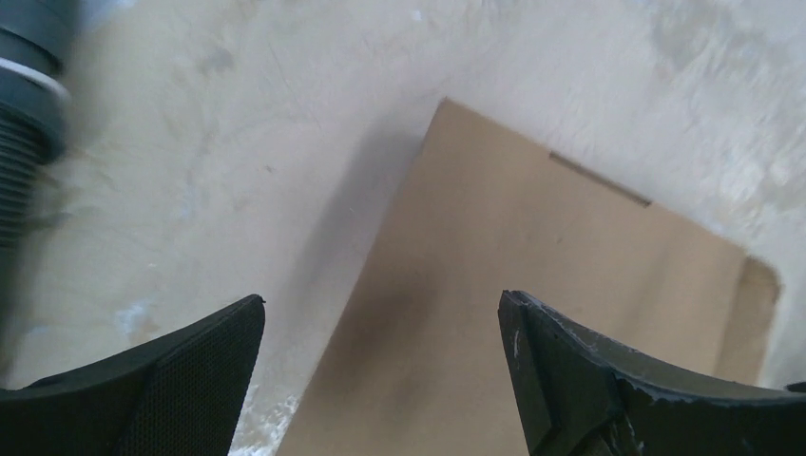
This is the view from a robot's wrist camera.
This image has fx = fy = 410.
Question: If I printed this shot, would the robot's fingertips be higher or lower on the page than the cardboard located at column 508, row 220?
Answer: lower

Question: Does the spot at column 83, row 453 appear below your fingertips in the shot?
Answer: yes

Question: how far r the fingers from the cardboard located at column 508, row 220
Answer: approx. 7.9cm

